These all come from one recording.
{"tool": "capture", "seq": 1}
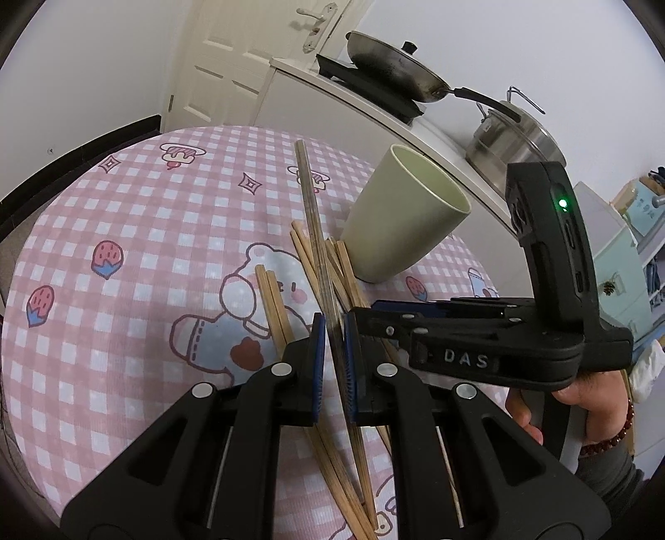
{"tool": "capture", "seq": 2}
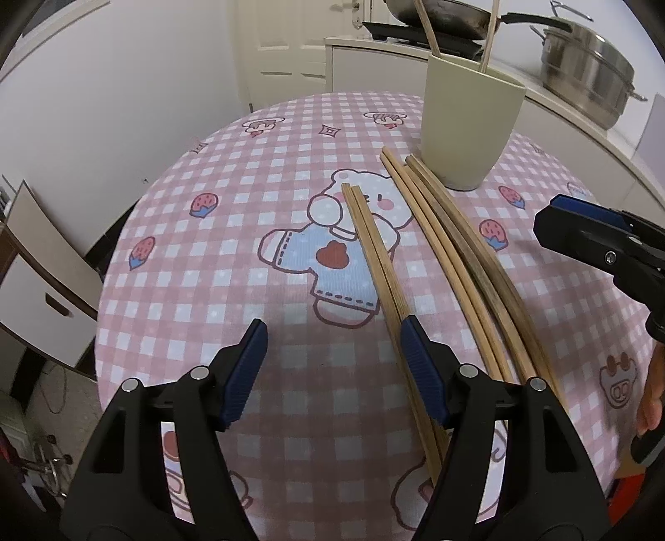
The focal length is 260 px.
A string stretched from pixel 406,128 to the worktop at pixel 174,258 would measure 10.4 inches.
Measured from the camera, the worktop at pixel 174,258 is 6.2 inches away.
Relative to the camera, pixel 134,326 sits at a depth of 5.0 inches.
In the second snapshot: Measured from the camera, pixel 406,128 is 10.2 inches away.
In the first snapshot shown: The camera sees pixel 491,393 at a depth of 8.1 inches.
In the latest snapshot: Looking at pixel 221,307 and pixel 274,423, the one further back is pixel 221,307.
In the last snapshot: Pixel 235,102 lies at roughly 52.9 inches from the camera.
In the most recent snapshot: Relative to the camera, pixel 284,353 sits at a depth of 4.8 inches.
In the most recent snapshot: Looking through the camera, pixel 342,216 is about 6.9 inches away.
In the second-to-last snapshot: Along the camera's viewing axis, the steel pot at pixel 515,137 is 18.8 inches out.
